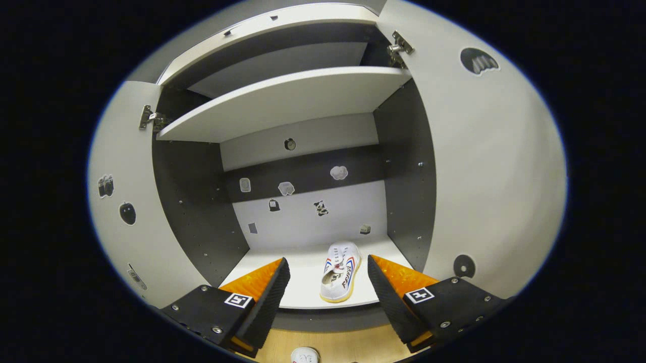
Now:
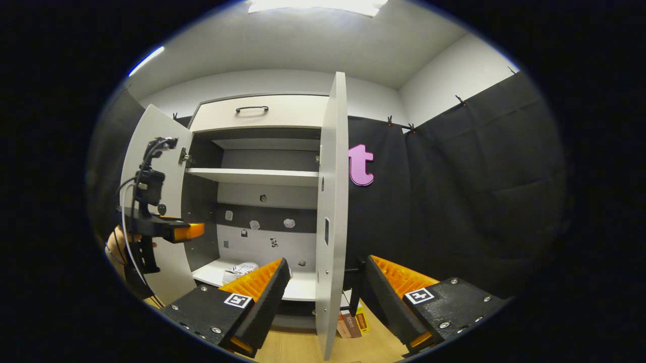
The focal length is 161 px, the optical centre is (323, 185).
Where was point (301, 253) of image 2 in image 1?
[364, 214]
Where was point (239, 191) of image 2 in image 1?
[251, 145]
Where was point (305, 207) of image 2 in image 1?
[359, 143]
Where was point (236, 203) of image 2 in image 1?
[252, 163]
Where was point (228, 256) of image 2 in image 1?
[261, 244]
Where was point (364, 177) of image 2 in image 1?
hidden
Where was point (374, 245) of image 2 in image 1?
hidden
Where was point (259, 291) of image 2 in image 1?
on the gripper
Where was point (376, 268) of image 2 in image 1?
on the gripper
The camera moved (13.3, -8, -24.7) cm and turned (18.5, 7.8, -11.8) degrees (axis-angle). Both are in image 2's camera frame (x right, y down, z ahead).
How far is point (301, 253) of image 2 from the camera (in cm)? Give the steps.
In image 1: (364, 214)
Lens distortion: too large to triangulate
Depth by eye ≈ 70.2 cm
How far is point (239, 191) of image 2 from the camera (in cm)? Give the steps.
In image 1: (251, 145)
Lens distortion: too large to triangulate
Depth by eye ≈ 69.6 cm
